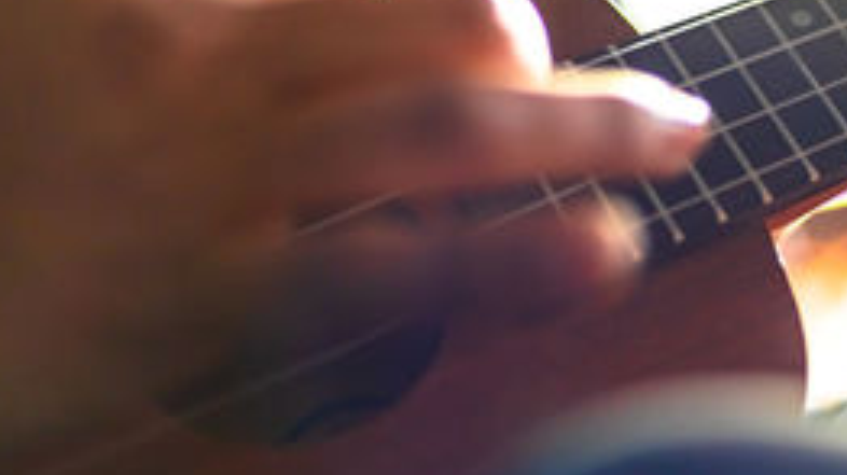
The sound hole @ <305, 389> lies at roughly 42.7 cm from the camera.
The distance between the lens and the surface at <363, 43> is 35.5 cm.
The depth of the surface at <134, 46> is 35.4 cm.
